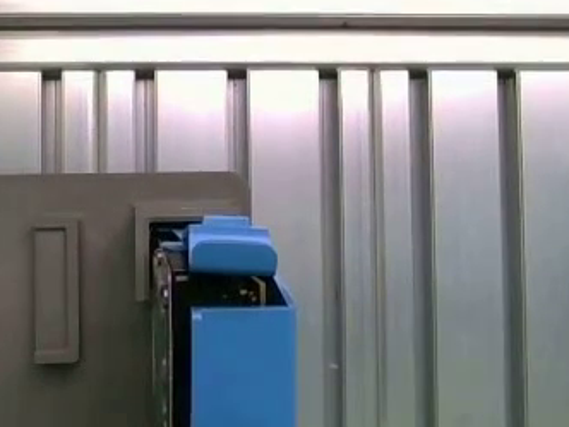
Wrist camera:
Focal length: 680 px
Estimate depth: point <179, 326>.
approximately 130 millimeters
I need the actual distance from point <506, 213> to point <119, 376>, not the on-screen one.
approximately 182 millimeters
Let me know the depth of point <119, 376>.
approximately 275 millimeters
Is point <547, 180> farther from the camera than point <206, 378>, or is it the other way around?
point <547, 180>
